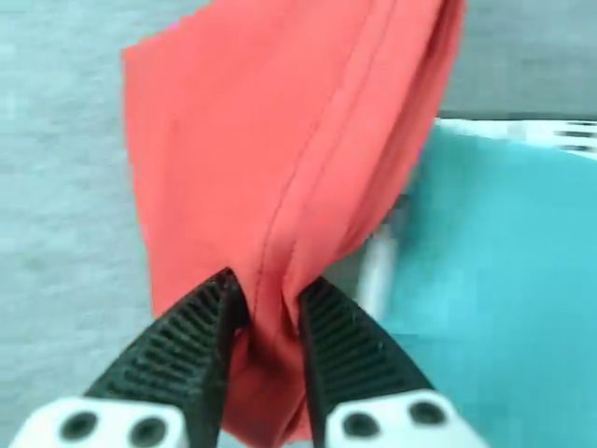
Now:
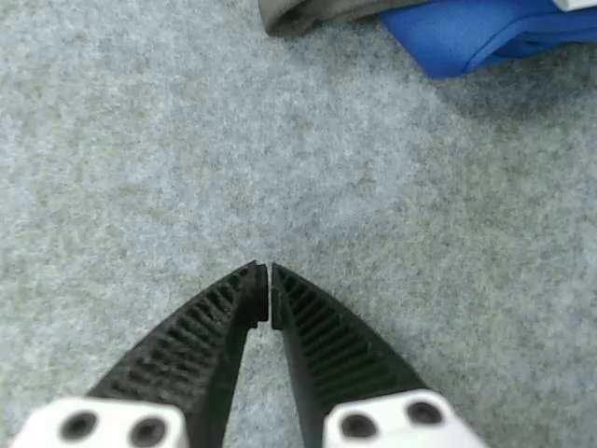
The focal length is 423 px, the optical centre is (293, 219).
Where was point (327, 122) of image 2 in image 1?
hidden
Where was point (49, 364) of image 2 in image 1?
out of view
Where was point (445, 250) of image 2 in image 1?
out of view
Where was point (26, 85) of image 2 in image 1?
hidden
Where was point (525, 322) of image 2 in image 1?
out of view
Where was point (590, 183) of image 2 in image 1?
out of view
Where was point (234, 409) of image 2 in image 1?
out of view
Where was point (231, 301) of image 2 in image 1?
on the gripper
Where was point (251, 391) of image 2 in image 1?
out of view
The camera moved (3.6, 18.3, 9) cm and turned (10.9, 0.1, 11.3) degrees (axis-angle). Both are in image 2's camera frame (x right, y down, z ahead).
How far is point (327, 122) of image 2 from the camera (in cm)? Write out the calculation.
In image 1: hidden, so can't triangulate
Estimated depth ~ 14.1 cm
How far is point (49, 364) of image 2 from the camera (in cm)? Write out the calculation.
In image 1: out of view, so can't triangulate
Estimated depth ~ 13.5 cm
